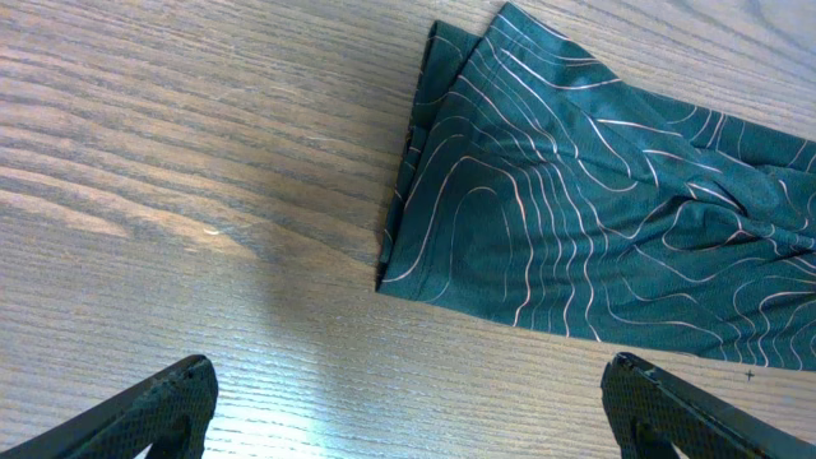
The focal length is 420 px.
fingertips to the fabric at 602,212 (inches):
7.2
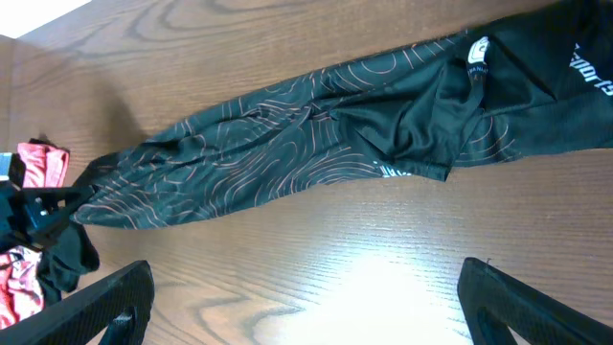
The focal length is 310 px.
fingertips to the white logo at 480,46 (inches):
10.7
